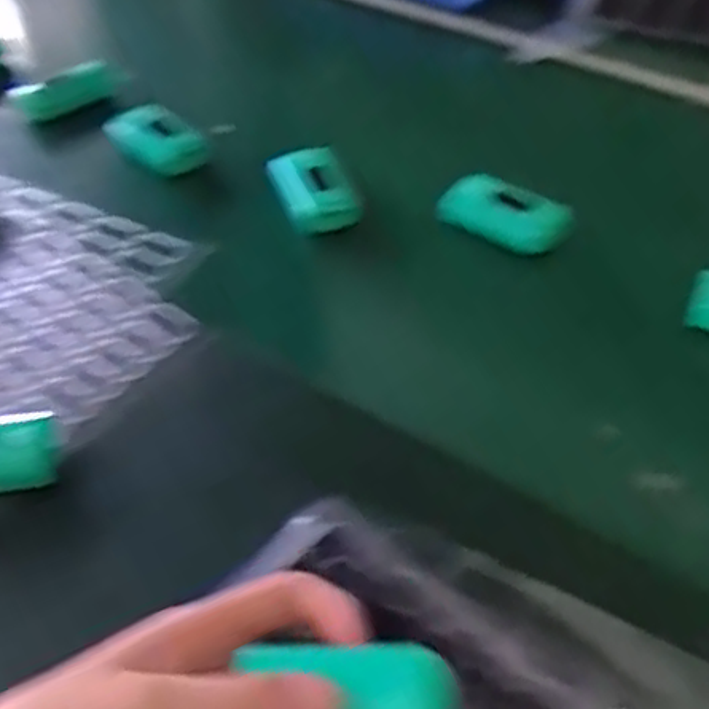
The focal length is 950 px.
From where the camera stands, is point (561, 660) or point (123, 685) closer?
point (123, 685)

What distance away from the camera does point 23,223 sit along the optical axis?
1.889 feet

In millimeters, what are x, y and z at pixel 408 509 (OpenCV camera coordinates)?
(25, 72, 447)

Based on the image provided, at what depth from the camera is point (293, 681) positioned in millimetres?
279

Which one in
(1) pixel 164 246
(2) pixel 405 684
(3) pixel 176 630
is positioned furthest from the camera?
(1) pixel 164 246

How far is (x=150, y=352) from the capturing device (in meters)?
0.504

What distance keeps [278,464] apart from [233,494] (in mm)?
26

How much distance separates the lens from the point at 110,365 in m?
0.500

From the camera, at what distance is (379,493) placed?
1.489ft

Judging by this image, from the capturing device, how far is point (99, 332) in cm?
51.5

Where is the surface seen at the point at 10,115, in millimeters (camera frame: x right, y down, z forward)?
(-252, -175, 697)

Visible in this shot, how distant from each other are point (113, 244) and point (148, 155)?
106mm

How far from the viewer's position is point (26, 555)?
44.2 cm

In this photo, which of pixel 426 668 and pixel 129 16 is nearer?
pixel 426 668

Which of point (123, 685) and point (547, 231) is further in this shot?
point (547, 231)

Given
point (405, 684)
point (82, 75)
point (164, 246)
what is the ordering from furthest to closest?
point (82, 75)
point (164, 246)
point (405, 684)

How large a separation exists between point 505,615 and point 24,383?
0.271m

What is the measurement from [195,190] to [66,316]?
0.528ft

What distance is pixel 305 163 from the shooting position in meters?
0.604

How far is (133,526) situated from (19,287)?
6.69 inches

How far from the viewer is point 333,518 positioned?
0.413m

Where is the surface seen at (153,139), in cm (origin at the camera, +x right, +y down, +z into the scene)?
(-13.5, -14.5, 63.9)

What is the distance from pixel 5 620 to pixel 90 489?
2.77 inches
